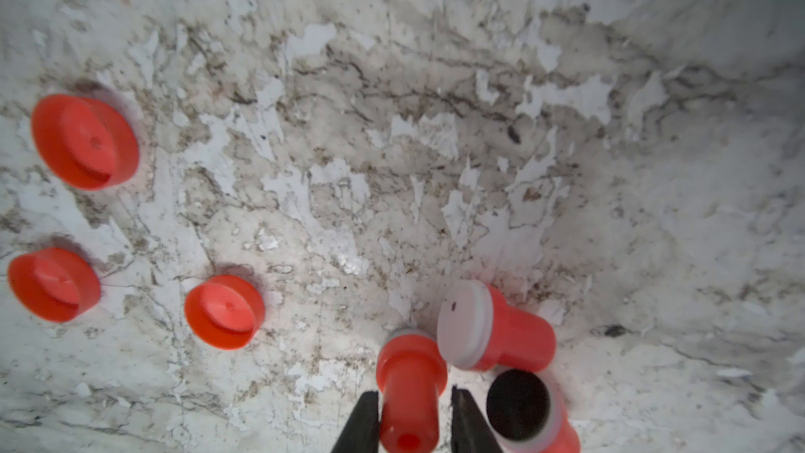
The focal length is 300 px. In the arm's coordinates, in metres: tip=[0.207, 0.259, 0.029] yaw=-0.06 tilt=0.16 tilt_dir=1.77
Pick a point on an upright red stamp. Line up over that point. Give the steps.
Upright red stamp: at (407, 419)
Spot straight below the gripper: (409, 410)
Gap right in the picture ≈ 0.000 m
Gap up in the picture ≈ 0.011 m (measured in the arm's xy plane; from this camera angle, the point appears below the landing spot)
Picture right, in the arm's axes = (cos(yaw), sin(yaw)) = (cos(-0.06), sin(-0.06)) = (0.998, -0.060)
Picture up, in the arm's axes = (-sin(yaw), cos(yaw)) = (0.060, 0.998)
Move = gap right × picture right + gap up × picture up = 0.000 × (0.998, -0.060) + 0.011 × (0.060, 0.998) = (0.001, 0.011) m
Target = tip + move = (0.207, 0.259) + (0.001, 0.011) = (0.208, 0.270) m
Distance to move = √(0.001² + 0.011²) = 0.011 m
Already lined up (within 0.02 m)? 0.011 < 0.02, so yes
